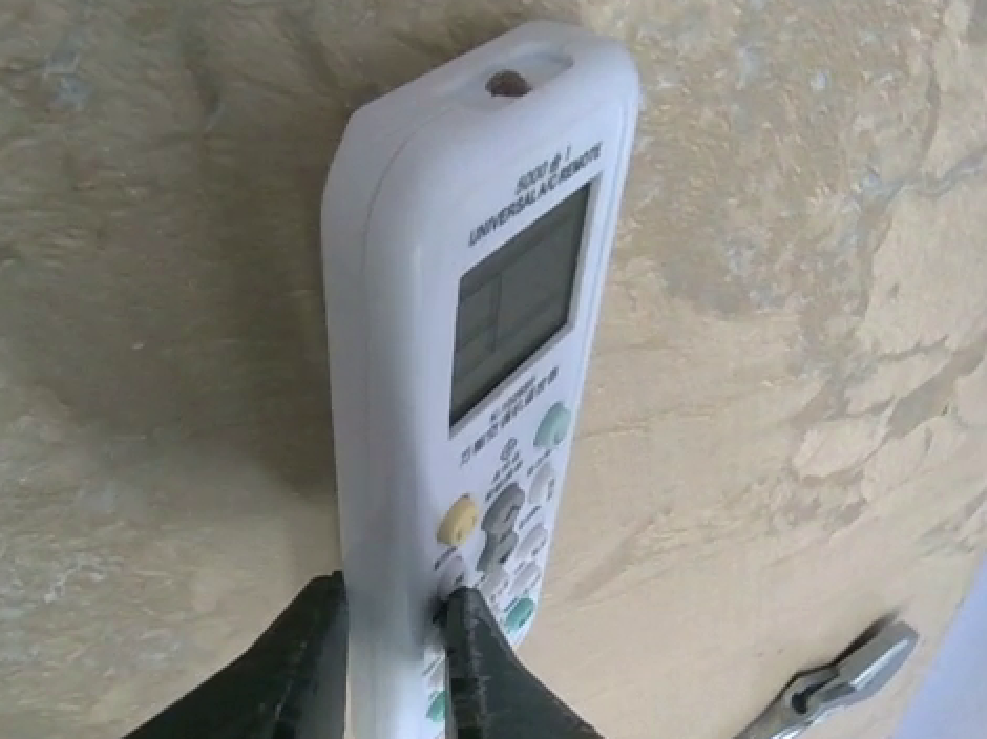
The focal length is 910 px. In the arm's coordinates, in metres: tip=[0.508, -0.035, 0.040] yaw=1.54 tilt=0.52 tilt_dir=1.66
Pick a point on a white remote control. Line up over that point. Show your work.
White remote control: pixel (479, 160)
Where the gripper would land: (337, 506)
Gap right in the picture ≈ 0.009 m
Gap up in the picture ≈ 0.077 m
Picture right, in the arm's axes = (cos(yaw), sin(yaw)) = (cos(1.54), sin(1.54)) = (0.031, 1.000)
Picture up, in the arm's axes = (-sin(yaw), cos(yaw)) = (-1.000, 0.031)
Move = gap right × picture right + gap up × picture up = 0.009 × (0.031, 1.000) + 0.077 × (-1.000, 0.031) = (-0.077, 0.011) m
New position = tip + move = (0.508, -0.035) + (-0.077, 0.011) = (0.431, -0.024) m
Length of the move = √((-0.077)² + 0.011²) = 0.078 m
Lined up before moving (within 0.02 m)? 0.078 ≥ 0.02, so no
